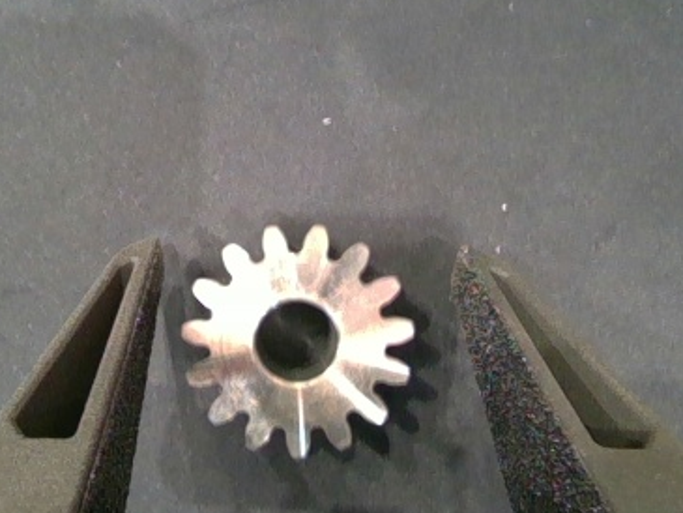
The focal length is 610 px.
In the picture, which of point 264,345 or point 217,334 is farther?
point 264,345

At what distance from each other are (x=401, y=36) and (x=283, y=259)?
6.2 centimetres

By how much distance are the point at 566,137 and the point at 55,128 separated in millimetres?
114

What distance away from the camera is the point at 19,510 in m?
0.06

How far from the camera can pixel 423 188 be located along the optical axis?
14.0cm

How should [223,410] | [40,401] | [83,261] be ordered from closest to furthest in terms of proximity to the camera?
[40,401], [223,410], [83,261]

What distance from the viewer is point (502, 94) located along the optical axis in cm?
14.2

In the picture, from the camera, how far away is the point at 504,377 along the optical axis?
4.05 inches

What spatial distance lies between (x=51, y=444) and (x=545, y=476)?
0.221 feet

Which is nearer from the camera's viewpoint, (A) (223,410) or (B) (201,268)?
(A) (223,410)

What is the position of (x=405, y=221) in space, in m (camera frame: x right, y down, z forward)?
(0.014, -0.008, 0.139)

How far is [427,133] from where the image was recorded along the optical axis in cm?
14.0

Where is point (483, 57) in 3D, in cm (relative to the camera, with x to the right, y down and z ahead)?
(3.1, -4.4, 14.2)

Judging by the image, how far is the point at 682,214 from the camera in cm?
14.7

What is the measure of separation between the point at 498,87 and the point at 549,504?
0.09 meters

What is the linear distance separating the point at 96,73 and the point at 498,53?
3.54 inches

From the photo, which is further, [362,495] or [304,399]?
[362,495]

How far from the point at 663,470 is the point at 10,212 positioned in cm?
12.9

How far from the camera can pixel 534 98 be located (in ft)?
0.47

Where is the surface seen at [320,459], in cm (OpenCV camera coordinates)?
(-0.5, 4.6, 13.5)

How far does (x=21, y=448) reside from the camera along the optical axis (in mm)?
69

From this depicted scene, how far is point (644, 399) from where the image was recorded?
14.5cm

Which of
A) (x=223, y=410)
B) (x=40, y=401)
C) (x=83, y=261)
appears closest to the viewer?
(x=40, y=401)
